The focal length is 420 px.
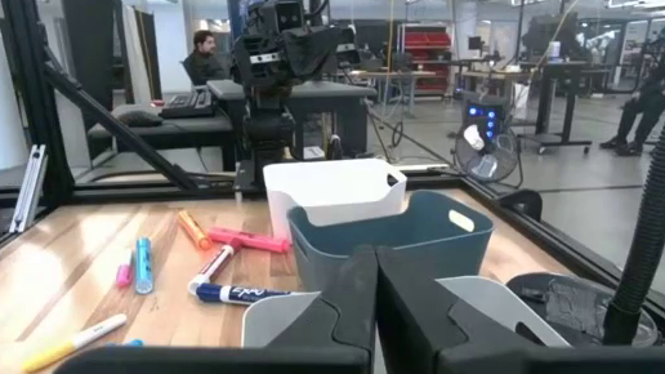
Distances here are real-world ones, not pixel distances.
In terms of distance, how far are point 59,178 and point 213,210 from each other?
0.879 feet

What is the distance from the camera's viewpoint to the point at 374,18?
4.485 meters

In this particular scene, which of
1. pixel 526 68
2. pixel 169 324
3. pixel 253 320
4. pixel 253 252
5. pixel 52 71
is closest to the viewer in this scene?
pixel 253 320

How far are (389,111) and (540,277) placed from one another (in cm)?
418.6

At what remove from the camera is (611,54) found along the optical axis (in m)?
4.271

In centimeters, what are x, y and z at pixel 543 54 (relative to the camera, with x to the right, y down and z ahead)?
(219.7, -137.9, 433.2)

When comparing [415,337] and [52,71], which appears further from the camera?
[52,71]

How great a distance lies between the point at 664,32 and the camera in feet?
12.837

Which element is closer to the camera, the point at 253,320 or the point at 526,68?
the point at 253,320

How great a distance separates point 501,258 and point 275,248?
0.950 ft

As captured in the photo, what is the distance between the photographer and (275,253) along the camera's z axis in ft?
1.795

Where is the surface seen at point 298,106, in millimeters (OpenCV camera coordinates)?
(-96, -227, 1178)

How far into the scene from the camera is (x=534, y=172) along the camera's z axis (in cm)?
386.6

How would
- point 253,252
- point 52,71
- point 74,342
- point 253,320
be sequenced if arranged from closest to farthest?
point 253,320 < point 74,342 < point 253,252 < point 52,71

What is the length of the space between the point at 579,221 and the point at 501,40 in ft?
8.230

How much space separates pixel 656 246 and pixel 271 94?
21.56 inches

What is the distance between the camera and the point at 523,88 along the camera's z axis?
424.2 centimetres

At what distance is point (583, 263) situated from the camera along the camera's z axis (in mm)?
479

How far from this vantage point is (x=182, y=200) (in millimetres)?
740

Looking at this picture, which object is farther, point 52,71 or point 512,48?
point 512,48

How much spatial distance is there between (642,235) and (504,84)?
175.24 inches

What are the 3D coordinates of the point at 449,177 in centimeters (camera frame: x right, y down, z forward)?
(22.6, -1.9, 81.2)

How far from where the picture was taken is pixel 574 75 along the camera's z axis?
4.244m
